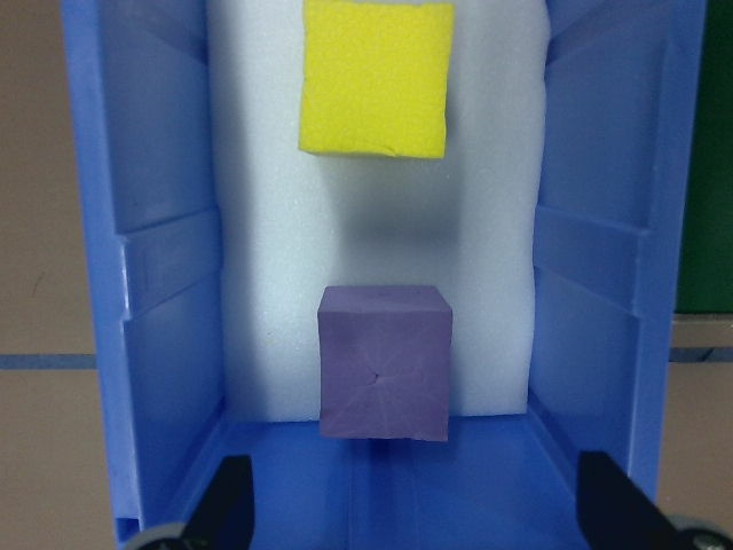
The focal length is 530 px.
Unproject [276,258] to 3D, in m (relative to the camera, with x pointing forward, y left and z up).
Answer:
(0.286, 0.051, 0.009)

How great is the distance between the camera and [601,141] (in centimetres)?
21.4

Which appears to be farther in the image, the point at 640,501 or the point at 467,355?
the point at 467,355

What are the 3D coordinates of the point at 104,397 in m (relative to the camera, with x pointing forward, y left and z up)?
(0.188, 0.094, -0.043)

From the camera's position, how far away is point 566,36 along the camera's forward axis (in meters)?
0.246

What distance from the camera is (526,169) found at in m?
0.278

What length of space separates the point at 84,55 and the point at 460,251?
0.192m

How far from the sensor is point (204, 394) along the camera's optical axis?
10.45 inches

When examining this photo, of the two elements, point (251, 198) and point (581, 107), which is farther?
point (251, 198)

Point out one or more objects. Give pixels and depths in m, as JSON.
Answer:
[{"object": "purple block", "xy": [384, 362], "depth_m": 0.232}, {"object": "yellow block", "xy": [375, 77], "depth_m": 0.210}]

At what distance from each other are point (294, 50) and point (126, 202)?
0.128 meters

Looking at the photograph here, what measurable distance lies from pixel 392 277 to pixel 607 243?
0.381 feet

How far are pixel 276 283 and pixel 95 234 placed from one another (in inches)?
4.69

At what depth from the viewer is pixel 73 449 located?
343 millimetres

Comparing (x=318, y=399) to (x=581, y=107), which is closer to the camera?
(x=581, y=107)

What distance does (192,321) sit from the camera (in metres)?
0.248

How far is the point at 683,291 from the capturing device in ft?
0.854

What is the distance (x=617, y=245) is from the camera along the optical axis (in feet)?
0.647
